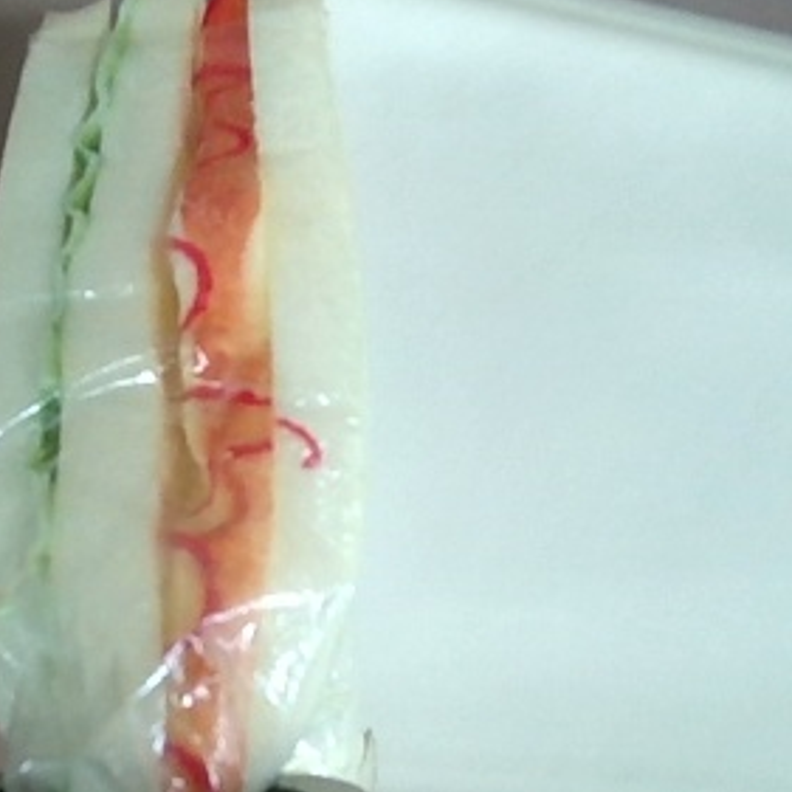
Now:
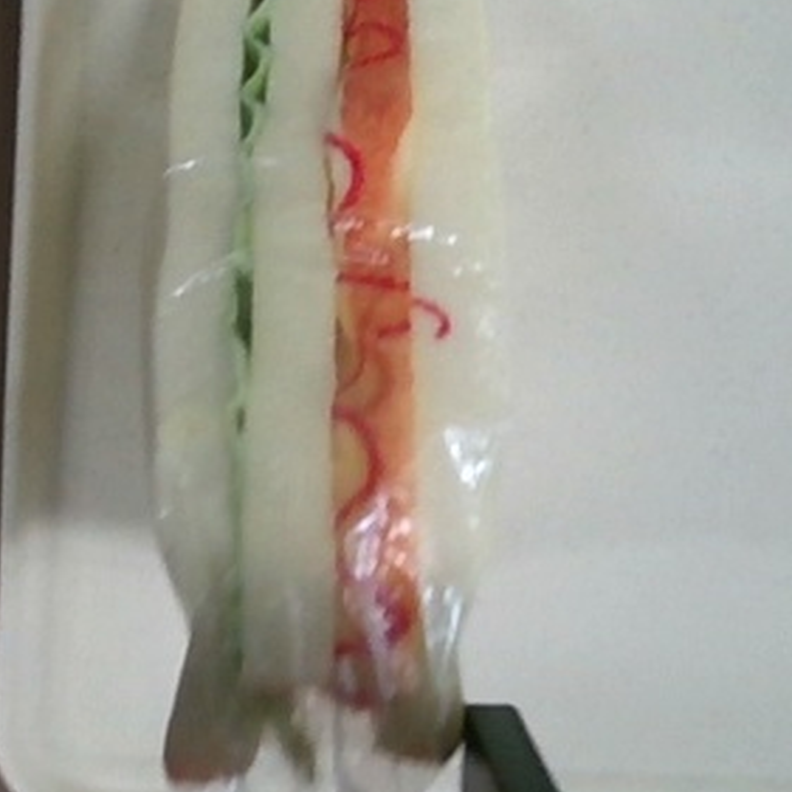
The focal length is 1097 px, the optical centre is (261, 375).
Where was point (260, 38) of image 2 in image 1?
moved
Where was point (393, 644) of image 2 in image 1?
moved
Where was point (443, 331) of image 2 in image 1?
moved
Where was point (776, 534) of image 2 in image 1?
[679, 576]
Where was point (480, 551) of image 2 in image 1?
moved
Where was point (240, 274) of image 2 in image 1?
moved
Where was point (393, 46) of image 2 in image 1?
moved
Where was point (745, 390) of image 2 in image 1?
[657, 465]
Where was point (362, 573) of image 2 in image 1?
moved
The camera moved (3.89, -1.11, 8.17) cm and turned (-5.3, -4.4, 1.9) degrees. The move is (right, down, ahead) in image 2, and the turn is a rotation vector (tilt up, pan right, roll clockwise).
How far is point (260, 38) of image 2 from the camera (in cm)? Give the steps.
In image 1: it moved, so can't triangulate
Depth ≈ 14.9 cm
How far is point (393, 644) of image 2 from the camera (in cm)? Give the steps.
In image 1: it moved, so can't triangulate
Depth ≈ 13.0 cm
